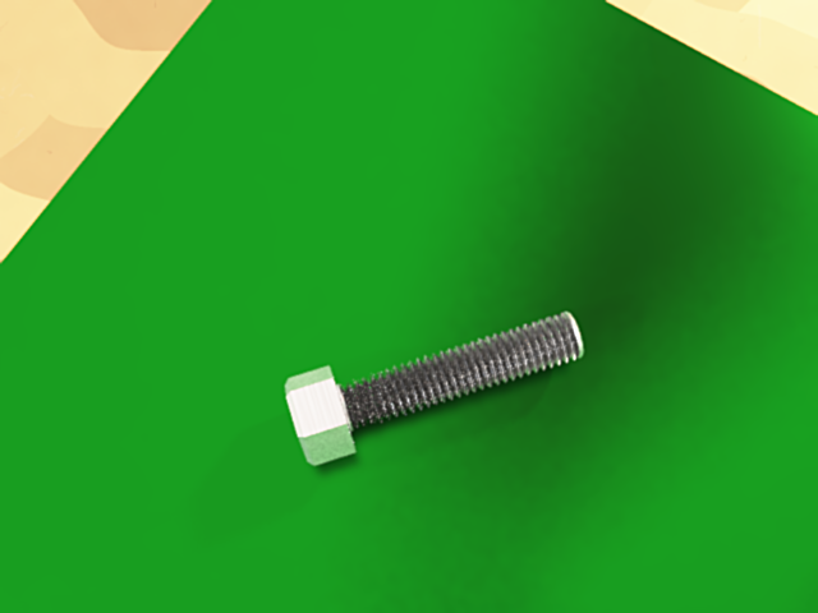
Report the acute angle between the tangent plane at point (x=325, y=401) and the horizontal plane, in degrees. 0 degrees
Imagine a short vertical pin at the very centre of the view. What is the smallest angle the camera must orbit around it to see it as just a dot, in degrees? 17 degrees
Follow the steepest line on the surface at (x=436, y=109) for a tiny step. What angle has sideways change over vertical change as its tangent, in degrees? 90 degrees
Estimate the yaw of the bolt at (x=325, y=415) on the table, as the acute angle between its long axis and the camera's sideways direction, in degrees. 18 degrees
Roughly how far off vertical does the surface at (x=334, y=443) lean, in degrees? 30 degrees
